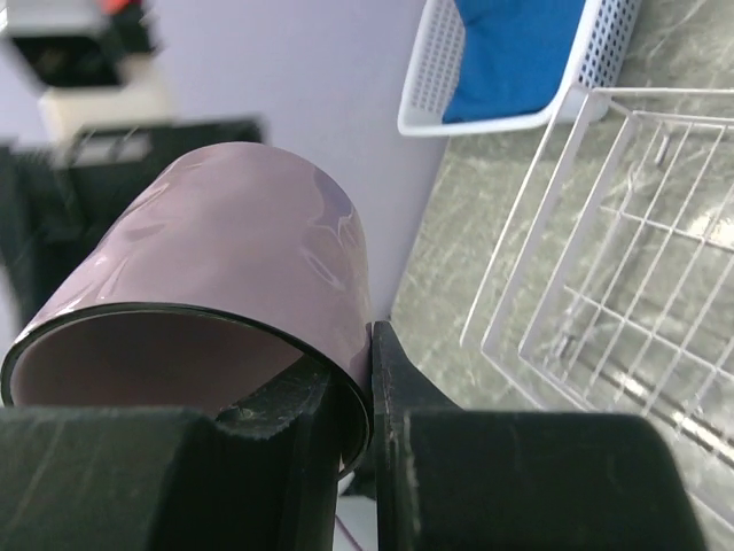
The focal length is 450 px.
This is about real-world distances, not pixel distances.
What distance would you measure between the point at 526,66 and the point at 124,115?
490mm

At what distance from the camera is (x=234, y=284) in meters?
0.099

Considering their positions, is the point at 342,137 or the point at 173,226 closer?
the point at 173,226

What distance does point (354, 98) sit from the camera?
2.408ft

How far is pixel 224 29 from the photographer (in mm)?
633

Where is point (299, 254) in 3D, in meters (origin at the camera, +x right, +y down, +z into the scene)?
(-0.019, -0.005, 0.115)

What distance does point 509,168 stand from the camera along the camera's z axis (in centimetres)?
62.1

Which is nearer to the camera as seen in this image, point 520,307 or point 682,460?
point 682,460

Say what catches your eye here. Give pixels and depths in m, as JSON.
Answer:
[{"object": "white basket", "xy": [430, 80], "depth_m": 0.704}]

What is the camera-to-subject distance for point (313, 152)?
0.740 meters

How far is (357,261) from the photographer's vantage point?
135mm

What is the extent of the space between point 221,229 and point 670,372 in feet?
1.384

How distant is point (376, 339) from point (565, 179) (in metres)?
0.485

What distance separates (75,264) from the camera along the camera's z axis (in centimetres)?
23.5

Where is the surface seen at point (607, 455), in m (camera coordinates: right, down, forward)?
(0.016, 0.013, 0.031)

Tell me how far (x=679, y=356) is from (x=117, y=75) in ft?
1.510

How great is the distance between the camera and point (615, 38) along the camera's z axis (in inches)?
17.88

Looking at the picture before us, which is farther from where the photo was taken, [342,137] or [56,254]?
[342,137]
